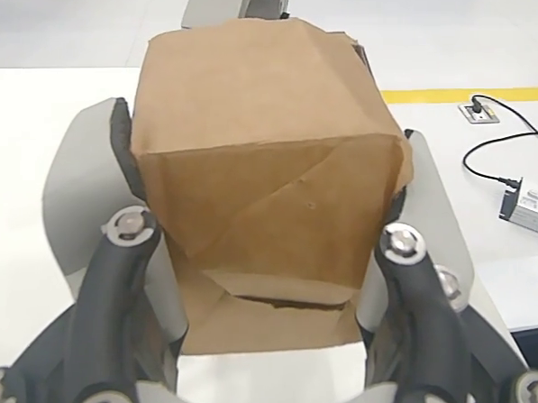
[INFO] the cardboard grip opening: 6.2 cm
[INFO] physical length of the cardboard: 10.0 cm
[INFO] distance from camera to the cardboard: 9.8 cm
